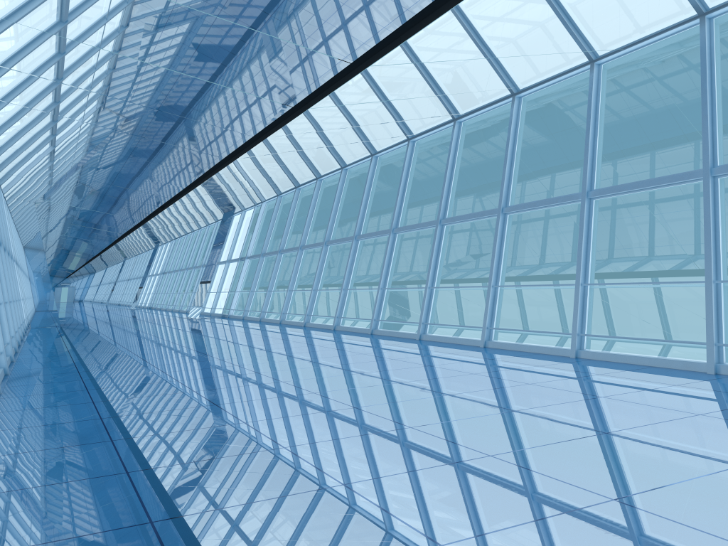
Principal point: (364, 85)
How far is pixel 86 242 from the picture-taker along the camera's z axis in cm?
3357

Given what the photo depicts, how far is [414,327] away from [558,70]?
31.4 m

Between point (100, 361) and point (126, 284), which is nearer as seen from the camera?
point (100, 361)

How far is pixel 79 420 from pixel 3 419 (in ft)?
2.61

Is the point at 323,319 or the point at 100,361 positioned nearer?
the point at 100,361

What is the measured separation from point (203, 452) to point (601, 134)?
55.1m

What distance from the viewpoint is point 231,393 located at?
6333 millimetres

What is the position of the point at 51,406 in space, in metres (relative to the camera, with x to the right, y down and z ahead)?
(-3.10, 3.18, 5.97)

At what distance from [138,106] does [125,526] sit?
7.72 m

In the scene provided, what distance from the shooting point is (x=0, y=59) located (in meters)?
8.77

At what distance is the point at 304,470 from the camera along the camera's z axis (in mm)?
3580

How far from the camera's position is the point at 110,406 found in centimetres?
586

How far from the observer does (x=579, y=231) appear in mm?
8919

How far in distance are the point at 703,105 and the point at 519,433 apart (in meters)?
5.36

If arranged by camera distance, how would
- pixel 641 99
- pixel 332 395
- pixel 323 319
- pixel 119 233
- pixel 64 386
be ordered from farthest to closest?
pixel 641 99, pixel 323 319, pixel 119 233, pixel 64 386, pixel 332 395

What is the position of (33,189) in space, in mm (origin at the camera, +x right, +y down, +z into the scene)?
(-10525, 3308, 19142)

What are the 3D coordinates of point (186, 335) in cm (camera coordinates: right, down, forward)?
(-432, 609, 1464)

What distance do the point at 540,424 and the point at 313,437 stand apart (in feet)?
5.57

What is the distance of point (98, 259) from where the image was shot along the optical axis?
48.8m

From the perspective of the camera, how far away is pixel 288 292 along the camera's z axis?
1868 centimetres

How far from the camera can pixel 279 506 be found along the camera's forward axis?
3016 mm

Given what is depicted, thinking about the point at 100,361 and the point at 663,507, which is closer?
the point at 663,507

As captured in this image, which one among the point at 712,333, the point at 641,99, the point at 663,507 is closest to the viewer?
the point at 663,507
